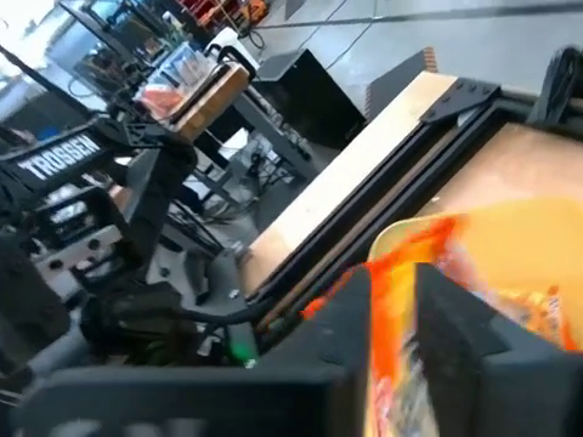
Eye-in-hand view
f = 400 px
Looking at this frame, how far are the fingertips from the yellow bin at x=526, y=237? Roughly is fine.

About 134 mm.

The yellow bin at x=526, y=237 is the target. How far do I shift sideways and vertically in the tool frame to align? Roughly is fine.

84 mm right and 29 mm down.

